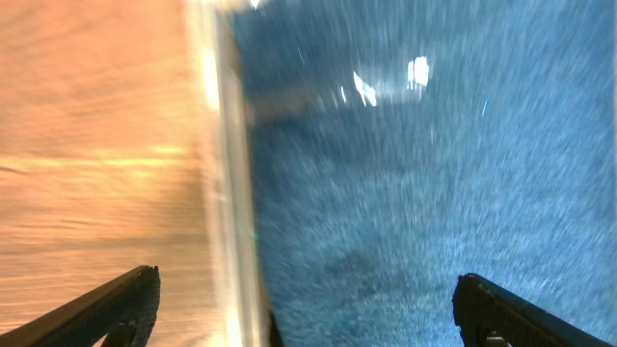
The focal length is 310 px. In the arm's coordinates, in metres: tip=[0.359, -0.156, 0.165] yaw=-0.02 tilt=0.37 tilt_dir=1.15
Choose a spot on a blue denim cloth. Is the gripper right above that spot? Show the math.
Blue denim cloth: at (416, 193)
Where the gripper would land: (278, 189)
Error right in the picture: about 0.122 m
Error up in the picture: about -0.004 m
Picture right, in the arm's axes = (cos(yaw), sin(yaw)) = (cos(-0.02), sin(-0.02)) = (1.000, -0.020)
Picture up, in the arm's axes = (-sin(yaw), cos(yaw)) = (0.020, 1.000)
Move = error right * picture right + error up * picture up = 0.122 * (1.000, -0.020) + (-0.004) * (0.020, 1.000) = (0.122, -0.006) m
Goal = tip + move = (0.359, -0.156) + (0.122, -0.006) = (0.481, -0.162) m
Distance to move = sqrt(0.122^2 + (-0.006)^2) = 0.122 m
Lined up (within 0.02 m)? 0.122 >= 0.02, so no
